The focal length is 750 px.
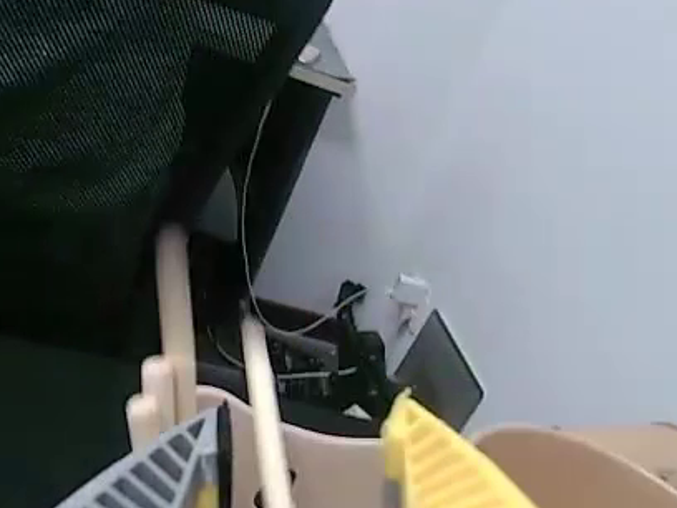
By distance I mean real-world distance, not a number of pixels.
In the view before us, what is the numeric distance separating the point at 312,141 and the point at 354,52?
0.725 feet

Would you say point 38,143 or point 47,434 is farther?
point 38,143

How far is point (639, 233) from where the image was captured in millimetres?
1104

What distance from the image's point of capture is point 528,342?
128.4cm

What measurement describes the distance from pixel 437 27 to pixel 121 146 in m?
1.146

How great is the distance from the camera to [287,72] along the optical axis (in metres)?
0.631

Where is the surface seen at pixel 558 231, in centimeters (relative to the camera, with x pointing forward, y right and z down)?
(127.2, 35.7, -3.5)

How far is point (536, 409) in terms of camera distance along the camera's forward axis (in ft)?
4.031

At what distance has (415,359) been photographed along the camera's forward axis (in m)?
1.640

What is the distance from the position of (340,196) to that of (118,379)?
4.637 ft

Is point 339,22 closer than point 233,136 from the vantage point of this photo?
No

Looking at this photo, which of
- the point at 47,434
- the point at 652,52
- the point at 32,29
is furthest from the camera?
the point at 652,52

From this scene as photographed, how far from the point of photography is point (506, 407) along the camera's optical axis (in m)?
1.299

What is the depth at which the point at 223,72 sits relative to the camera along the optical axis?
2.031 ft

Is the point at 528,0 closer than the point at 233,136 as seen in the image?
No

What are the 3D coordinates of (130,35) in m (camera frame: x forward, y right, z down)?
(0.573, -0.159, -0.166)

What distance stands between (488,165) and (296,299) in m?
0.670

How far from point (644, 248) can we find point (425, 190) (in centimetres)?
66.6

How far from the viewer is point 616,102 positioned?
120.2 centimetres

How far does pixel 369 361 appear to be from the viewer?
1.808 metres

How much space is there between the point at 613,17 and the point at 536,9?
219 mm

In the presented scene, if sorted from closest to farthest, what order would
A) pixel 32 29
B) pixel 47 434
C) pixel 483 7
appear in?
pixel 47 434
pixel 32 29
pixel 483 7

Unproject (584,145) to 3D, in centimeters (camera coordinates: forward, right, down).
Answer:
(125.0, 38.9, -17.1)
